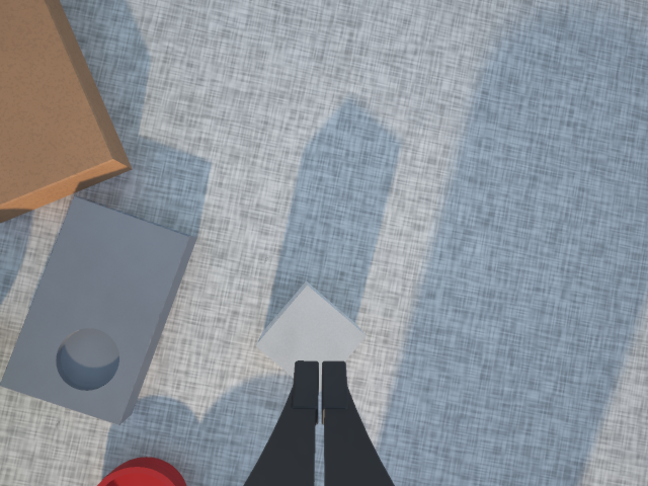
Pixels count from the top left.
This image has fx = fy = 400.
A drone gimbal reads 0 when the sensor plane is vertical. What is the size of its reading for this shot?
86 deg
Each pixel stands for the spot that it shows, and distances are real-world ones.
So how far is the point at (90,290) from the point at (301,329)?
118 mm
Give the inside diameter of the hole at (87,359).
33 mm
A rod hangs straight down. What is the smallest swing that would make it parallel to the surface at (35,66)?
90 deg
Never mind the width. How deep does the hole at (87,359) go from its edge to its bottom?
4 mm
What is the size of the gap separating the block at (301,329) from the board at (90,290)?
55 mm
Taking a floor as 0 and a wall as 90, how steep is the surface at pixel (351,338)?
0 deg
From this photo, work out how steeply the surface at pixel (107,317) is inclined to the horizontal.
0 deg
